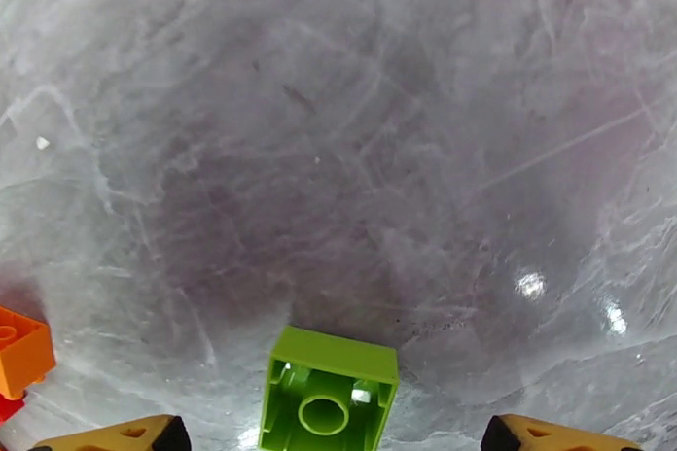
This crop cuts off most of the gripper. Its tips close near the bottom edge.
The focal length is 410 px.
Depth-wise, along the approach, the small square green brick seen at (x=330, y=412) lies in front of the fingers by 0.011m.
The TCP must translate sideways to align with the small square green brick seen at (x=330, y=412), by 0.003m to the left.
